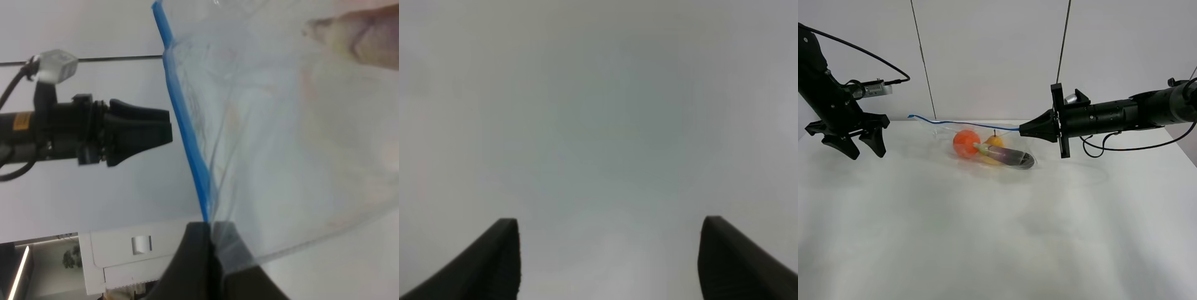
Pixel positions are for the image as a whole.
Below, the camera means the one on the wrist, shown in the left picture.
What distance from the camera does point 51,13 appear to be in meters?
0.667

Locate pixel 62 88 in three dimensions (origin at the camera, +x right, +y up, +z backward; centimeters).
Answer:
(-26.0, 12.3, -72.8)

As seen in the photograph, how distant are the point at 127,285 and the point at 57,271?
241.8cm

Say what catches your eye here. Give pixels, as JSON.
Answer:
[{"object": "strip", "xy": [184, 128]}]

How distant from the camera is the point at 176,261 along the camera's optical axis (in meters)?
0.092

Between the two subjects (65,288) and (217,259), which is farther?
(65,288)

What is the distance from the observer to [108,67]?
28.79 inches

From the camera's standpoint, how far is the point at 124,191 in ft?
2.773

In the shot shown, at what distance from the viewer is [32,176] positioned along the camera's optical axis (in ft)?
2.569

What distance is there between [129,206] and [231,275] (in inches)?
31.51

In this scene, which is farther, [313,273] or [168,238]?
[168,238]

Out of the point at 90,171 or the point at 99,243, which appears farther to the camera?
the point at 99,243

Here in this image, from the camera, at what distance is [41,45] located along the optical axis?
2.235 feet

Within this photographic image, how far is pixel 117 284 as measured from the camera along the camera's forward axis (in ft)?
4.993

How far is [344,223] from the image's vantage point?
1.192ft

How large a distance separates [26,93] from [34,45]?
0.095 metres

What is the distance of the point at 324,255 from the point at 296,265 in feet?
0.239

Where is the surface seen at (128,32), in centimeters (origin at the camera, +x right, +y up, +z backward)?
(-13.0, 22.5, -71.0)
